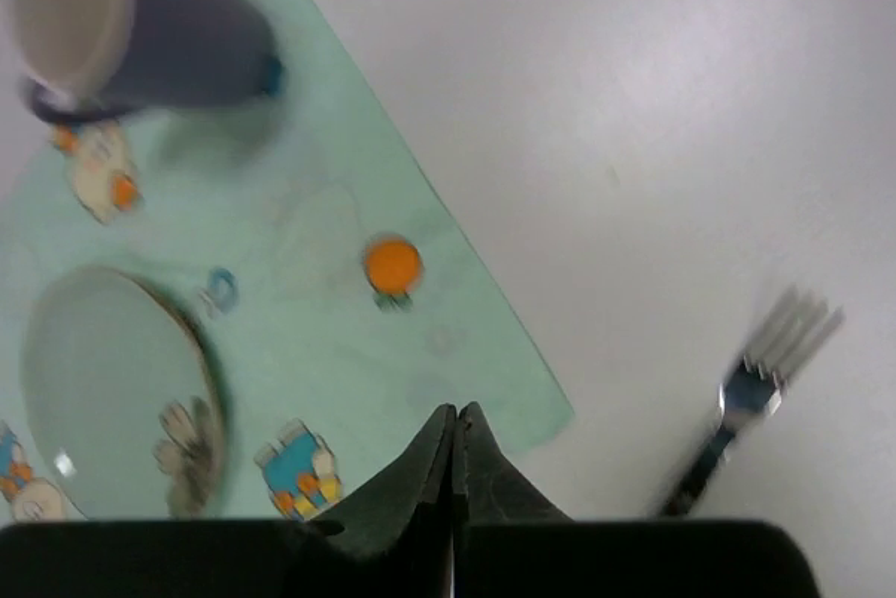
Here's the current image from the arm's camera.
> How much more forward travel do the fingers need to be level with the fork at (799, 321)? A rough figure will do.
Around 9 cm to go.
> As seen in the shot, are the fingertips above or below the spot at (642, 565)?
The fingertips appear above the spot at (642, 565) in the shot.
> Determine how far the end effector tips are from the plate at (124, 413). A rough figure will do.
The fingertips are 37 cm from the plate at (124, 413).
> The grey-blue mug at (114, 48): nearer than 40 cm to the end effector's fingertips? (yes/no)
yes
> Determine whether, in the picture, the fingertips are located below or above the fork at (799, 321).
In the picture, the fingertips are below the fork at (799, 321).
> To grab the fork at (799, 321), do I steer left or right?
Right, as far as I can tell.
